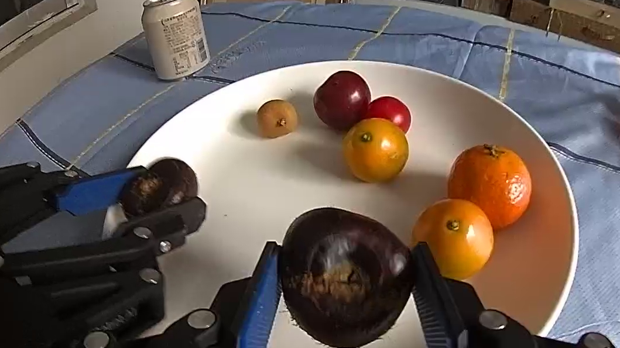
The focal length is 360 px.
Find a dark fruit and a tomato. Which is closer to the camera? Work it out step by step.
Dark fruit: pixel (345, 269), depth ≈ 10.7 cm
Tomato: pixel (391, 109), depth ≈ 23.2 cm
Comparison: 10.7 < 23.2
Closer: dark fruit
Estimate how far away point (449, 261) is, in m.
0.15
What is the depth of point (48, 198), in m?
0.13
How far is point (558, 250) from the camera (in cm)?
14.5
